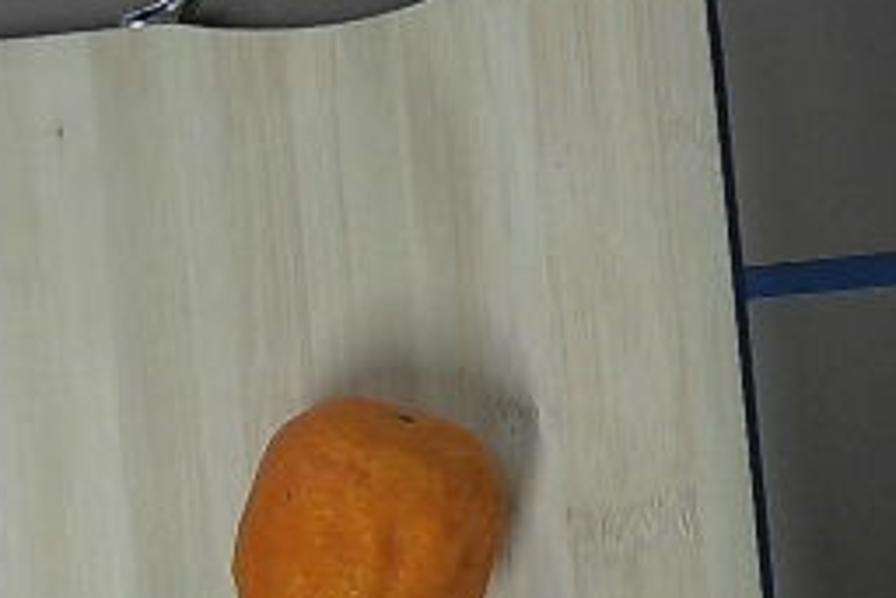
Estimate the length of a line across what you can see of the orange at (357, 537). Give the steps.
Real span ≈ 6.8 cm
Edge pixels: (247, 508), (487, 573)
Span in the image = √((487 - 247)² + (573 - 508)²) = 249 px
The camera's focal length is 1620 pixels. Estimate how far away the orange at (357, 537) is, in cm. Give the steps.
Depth = focal length · real span / span in the image = 1620 · 6.8 / 249 = 44.2 cm
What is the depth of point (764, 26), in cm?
48.7
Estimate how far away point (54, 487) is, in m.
0.496
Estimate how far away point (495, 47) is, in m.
0.487
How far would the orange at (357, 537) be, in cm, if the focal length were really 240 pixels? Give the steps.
Depth = focal length · real span / span in the image = 240 · 6.8 / 249 = 6.6 cm
